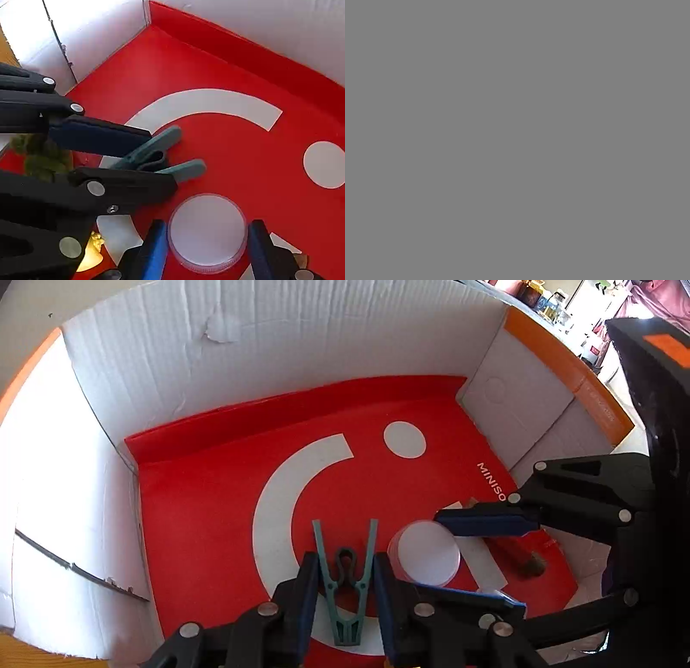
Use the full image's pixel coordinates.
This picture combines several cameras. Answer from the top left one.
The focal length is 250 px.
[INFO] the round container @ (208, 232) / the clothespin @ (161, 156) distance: 5 centimeters
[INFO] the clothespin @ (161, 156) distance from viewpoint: 14 centimeters
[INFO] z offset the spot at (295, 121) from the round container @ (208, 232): 4 centimeters
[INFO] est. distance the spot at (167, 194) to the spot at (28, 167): 8 centimeters
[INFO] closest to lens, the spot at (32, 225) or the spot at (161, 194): The spot at (32, 225)
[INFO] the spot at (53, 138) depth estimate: 11 centimeters
